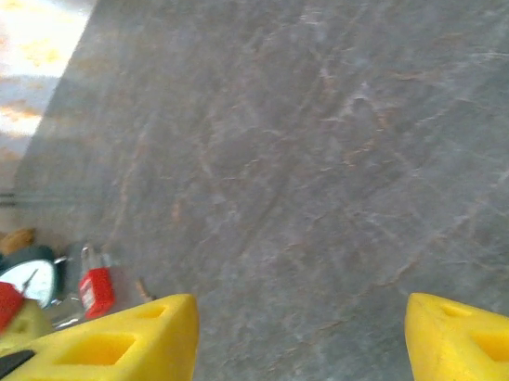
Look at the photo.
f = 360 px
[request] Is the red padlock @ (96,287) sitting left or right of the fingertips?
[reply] left
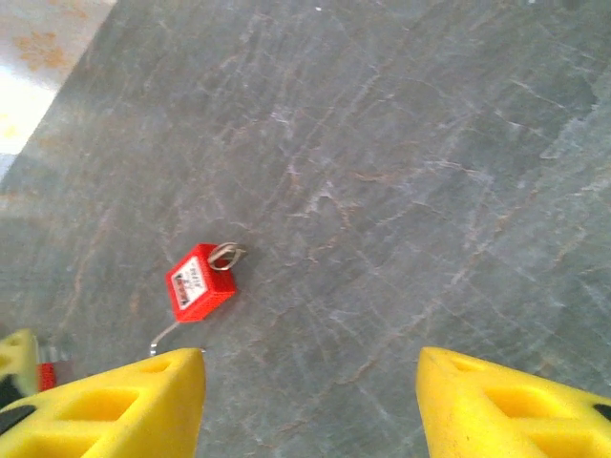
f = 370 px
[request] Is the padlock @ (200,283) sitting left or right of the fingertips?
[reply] left
